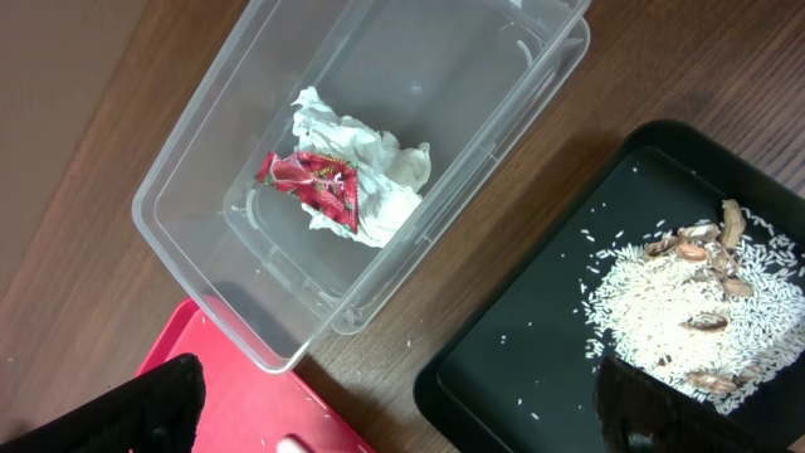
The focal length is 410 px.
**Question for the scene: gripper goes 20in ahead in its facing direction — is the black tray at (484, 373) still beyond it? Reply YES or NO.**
NO

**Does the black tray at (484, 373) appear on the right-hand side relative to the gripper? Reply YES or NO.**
YES

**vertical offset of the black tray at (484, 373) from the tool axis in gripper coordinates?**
6.9in down

